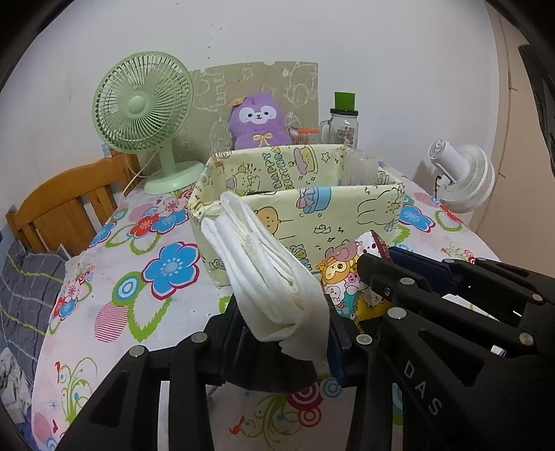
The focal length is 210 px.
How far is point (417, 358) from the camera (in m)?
0.043
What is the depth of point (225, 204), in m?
0.095
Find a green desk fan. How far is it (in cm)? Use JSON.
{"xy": [143, 101], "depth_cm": 26.0}
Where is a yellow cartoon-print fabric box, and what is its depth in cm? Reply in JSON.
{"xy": [313, 215], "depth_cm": 17.2}
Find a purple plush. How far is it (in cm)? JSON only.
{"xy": [257, 121], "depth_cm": 44.3}
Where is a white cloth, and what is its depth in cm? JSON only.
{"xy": [282, 304], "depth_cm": 7.4}
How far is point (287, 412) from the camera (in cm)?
11.9
